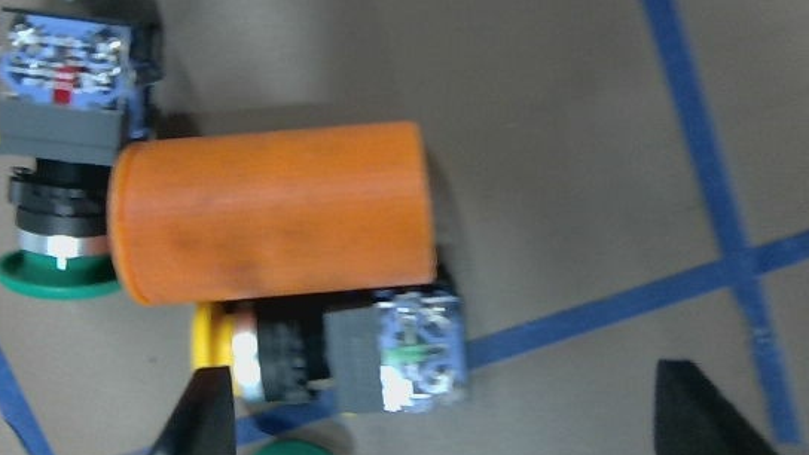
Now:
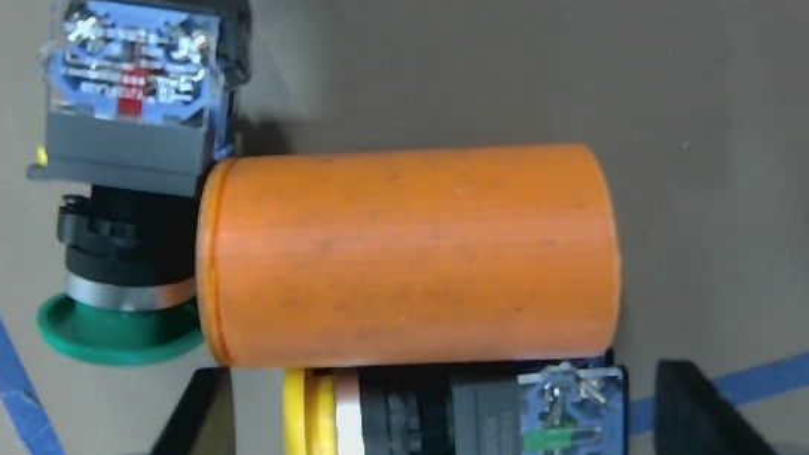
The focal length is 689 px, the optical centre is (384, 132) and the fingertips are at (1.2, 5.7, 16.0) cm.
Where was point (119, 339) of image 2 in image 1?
[59, 278]
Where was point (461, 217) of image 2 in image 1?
[308, 175]
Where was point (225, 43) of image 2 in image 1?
[137, 48]
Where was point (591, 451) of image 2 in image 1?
[439, 363]
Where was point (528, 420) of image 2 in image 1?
[386, 338]
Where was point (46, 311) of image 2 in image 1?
[1, 260]
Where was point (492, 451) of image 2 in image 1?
[359, 364]
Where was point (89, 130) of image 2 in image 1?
[31, 114]
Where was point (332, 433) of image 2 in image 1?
[232, 355]
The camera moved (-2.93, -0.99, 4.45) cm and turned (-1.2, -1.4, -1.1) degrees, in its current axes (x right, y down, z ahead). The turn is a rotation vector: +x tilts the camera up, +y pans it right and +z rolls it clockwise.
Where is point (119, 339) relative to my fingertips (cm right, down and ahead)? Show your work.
Match in image 1: (59, 278)
Lens distortion: small
With the camera's turn undone = (59, 278) rotated by (1.2, 1.4, 1.1) degrees = (78, 255)
Parallax in y = 255 - 339 = -84 px
Pixels from centre = 255 - 132 = 123 px
Depth = (focal length * move down - pixels from centre * move ahead) / parallax = (689 * (-0.99) - 123 * 4.45) / (-84) = (-682.11 - 547.35) / (-84) = -1229.46 / (-84) = 14.6 cm
Right of the camera = (x - centre x) * depth / focal length = (119 - 384) * 14.6 / 689 = -5.6 cm
Down from the camera = (y - centre y) * depth / focal length = (339 - 132) * 14.6 / 689 = 4.4 cm
Offset = (right, down, depth) - fingertips = (-5.6, 4.4, 14.6) - (1.2, 5.7, 16.0) = (-6.8, -1.3, -1.4) cm
If I closed now, would that point be between the fingertips? no
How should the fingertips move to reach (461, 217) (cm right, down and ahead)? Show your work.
Match in image 1: (308, 175)
Lens distortion: small
With the camera's turn undone = (308, 175) rotated by (1.2, 1.4, 1.1) degrees = (324, 159)
Parallax in x = 324 - 461 = -137 px
Pixels from centre = 324 - 384 = -60 px
Depth = (focal length * move right - pixels from centre * move ahead) / parallax = (689 * (-2.93) - (-60) * 4.45) / (-137) = (-2018.77 - (-267)) / (-137) = -1751.77 / (-137) = 12.8 cm
Right of the camera = (x - centre x) * depth / focal length = (461 - 384) * 12.8 / 689 = 1.4 cm
Down from the camera = (y - centre y) * depth / focal length = (217 - 132) * 12.8 / 689 = 1.6 cm
Offset = (right, down, depth) - fingertips = (1.4, 1.6, 12.8) - (1.2, 5.7, 16.0) = (0.2, -4.1, -3.2) cm
If I closed now, would that point be between the fingertips? no
